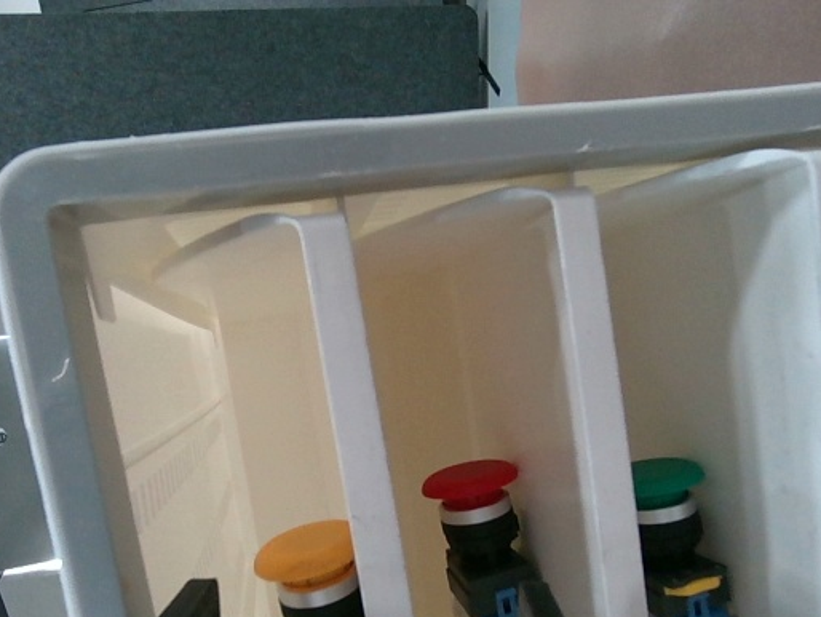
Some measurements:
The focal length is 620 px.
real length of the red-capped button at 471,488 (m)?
about 0.037m

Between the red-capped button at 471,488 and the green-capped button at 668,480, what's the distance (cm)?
about 7.5cm

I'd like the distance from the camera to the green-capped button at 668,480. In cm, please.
about 23.4cm

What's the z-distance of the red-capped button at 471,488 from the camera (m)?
about 0.238m

